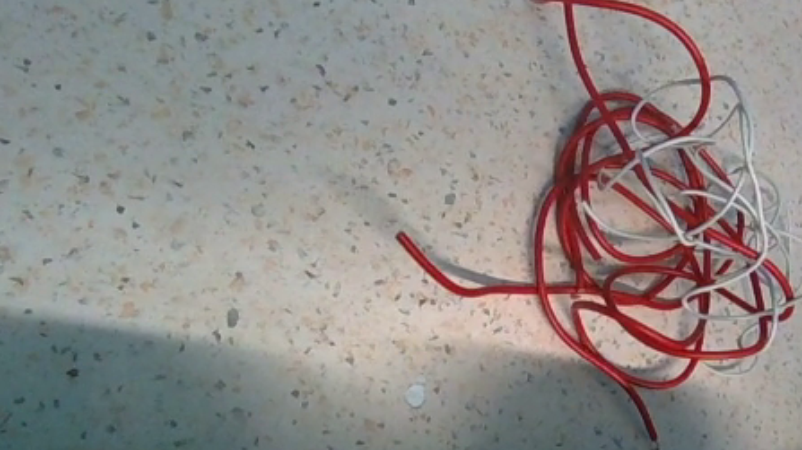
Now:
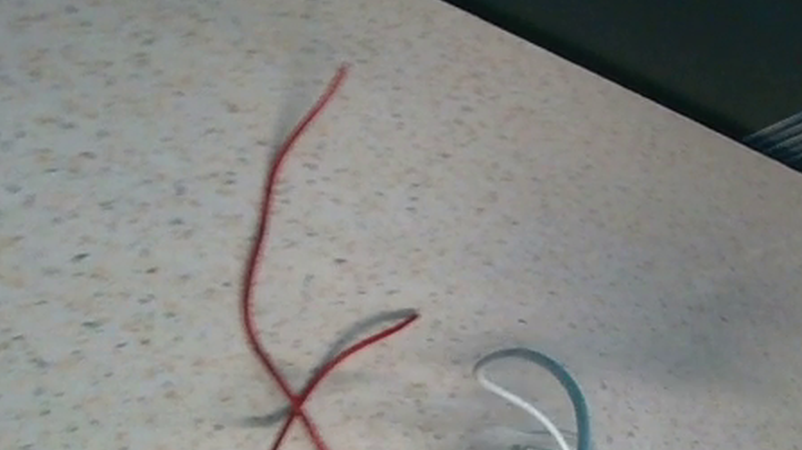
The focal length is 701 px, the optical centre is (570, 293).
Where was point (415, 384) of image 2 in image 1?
out of view
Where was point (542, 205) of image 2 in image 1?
out of view
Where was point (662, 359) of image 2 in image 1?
out of view
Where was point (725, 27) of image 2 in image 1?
out of view
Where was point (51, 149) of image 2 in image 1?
out of view
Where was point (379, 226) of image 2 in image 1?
out of view
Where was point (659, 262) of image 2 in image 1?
out of view
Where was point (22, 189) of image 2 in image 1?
out of view
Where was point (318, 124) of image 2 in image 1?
out of view
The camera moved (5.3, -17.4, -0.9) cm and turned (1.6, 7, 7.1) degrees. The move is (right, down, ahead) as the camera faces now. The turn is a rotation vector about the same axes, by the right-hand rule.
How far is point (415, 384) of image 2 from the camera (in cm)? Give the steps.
In image 1: out of view, so can't triangulate
Depth: about 34.1 cm
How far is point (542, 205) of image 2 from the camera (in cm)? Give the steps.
In image 1: out of view, so can't triangulate
Depth: about 42.5 cm
